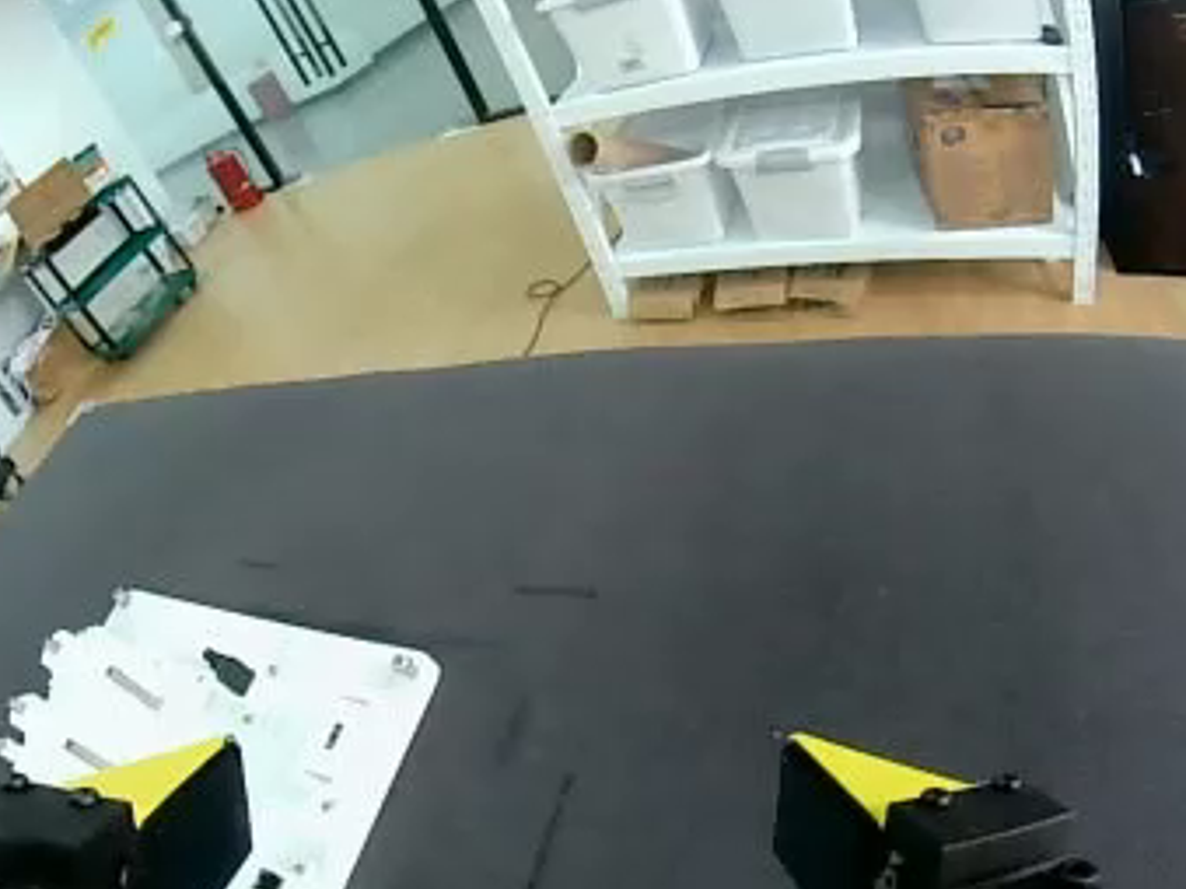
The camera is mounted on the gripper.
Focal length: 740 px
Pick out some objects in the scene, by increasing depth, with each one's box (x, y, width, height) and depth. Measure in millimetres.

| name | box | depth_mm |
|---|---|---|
| cardboard box | [906, 80, 147, 148] | 1123 |
| white storage bin | [714, 91, 147, 151] | 1248 |
| white metal shelf | [616, 130, 462, 150] | 1304 |
| white storage bin | [584, 108, 147, 144] | 1426 |
| cardboard box | [787, 262, 84, 46] | 1443 |
| cardboard box | [714, 270, 73, 42] | 1546 |
| cardboard box | [630, 276, 73, 46] | 1643 |
| cardboard box | [3, 161, 88, 91] | 2726 |
| red fire extinguisher | [206, 150, 56, 64] | 3318 |

